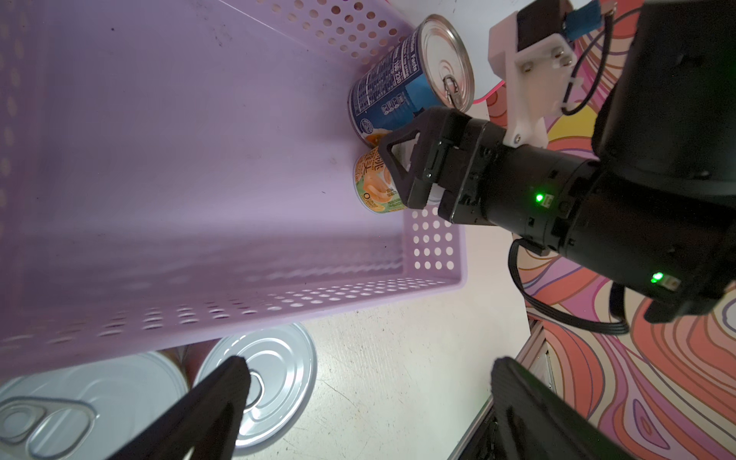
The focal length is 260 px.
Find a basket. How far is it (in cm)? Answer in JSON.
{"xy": [437, 284], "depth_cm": 26.1}
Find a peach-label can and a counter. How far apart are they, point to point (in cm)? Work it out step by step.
Peach-label can: pixel (372, 187), depth ≈ 27.5 cm
Counter: pixel (398, 357), depth ≈ 31.3 cm
Gap in the image plane ≈ 19.1 cm
Depth gap = 31.3 - 27.5 = 3.8 cm
Straight-line distance = √(gap in the image plane² + depth gap²) = √(19.1² + 3.8²) = 19.5 cm
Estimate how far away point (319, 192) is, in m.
0.261
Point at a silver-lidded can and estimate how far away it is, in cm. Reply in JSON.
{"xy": [275, 373], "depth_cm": 16.4}
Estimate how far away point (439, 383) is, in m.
0.359
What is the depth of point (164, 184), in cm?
18.1
